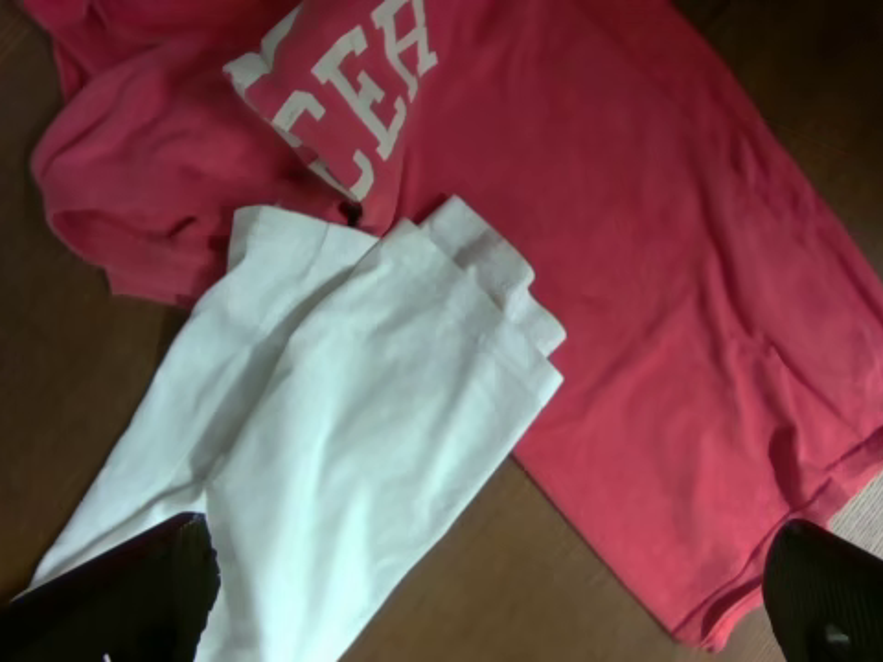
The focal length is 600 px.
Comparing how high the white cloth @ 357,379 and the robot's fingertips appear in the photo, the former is higher.
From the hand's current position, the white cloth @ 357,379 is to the left.
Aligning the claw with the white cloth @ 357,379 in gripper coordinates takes 7 cm to the left and 8 cm down.
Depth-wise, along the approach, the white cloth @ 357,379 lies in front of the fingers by 19 cm.
